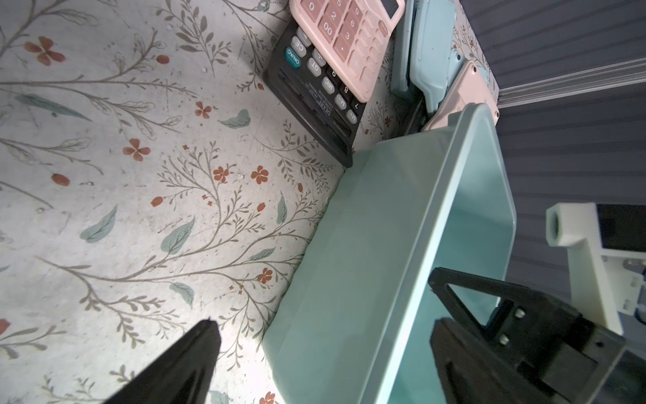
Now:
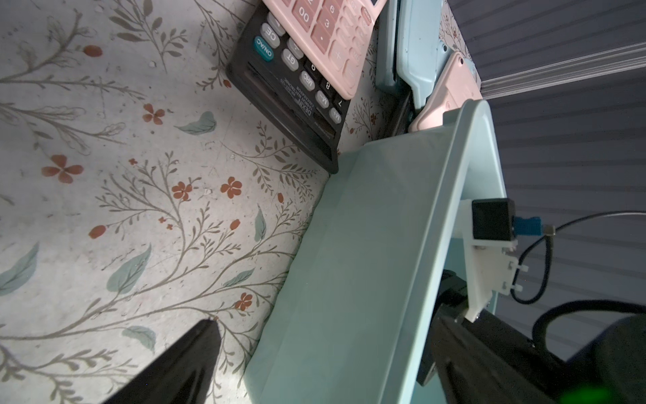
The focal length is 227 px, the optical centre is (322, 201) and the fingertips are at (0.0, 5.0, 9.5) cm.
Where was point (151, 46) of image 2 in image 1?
[204, 55]
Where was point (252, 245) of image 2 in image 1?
[274, 226]
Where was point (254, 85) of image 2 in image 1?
[284, 88]
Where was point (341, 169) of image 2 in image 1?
[355, 165]
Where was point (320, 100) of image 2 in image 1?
[339, 102]
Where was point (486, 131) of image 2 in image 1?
[488, 132]
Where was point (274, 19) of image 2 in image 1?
[302, 32]
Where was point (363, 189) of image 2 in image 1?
[374, 181]
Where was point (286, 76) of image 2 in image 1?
[310, 81]
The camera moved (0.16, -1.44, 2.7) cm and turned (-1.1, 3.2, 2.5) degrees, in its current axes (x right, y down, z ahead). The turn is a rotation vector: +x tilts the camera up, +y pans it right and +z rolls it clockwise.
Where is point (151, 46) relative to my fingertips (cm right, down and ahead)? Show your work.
In image 1: (204, 55)
Lens distortion: small
Corrected for the turn = (204, 55) rotated by (1.1, -3.2, -2.5) degrees = (179, 50)
Parallax in x = 179 - 151 = 28 px
Pixels from centre = 179 - 322 = -143 px
Depth = (focal length * move right - pixels from centre * move ahead) / parallax = (227 * 0.16 - (-143) * 2.7) / 28 = (36.32 - (-386.1)) / 28 = 422.42 / 28 = 15.1 cm
Right of the camera: about -11.4 cm
Down from the camera: about -9.7 cm
From the fingertips = (right, down, depth) - fingertips = (-11.4, -9.7, 15.1) - (0.0, 5.0, 9.5) = (-11.4, -14.7, 5.6) cm
Between the fingers? no
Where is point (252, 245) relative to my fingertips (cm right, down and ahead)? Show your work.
In image 1: (274, 226)
Lens distortion: small, but non-square pixels can throw off triangulation
Estimated depth: about 20.4 cm
Right of the camera: about -6.3 cm
Down from the camera: about 3.7 cm
From the fingertips = (right, down, depth) - fingertips = (-6.3, 3.7, 20.4) - (0.0, 5.0, 9.5) = (-6.3, -1.3, 10.9) cm
Between the fingers? no
